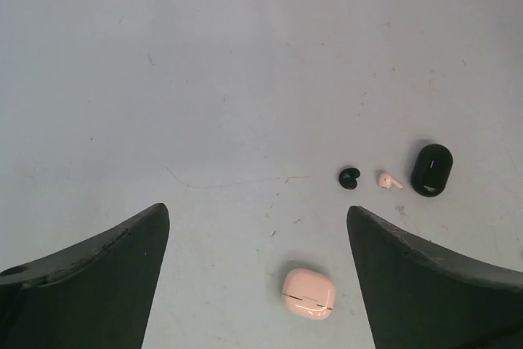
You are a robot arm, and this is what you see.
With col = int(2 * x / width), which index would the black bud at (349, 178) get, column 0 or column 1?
column 1
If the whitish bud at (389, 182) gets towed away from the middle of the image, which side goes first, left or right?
right
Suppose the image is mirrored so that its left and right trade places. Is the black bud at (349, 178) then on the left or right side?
left
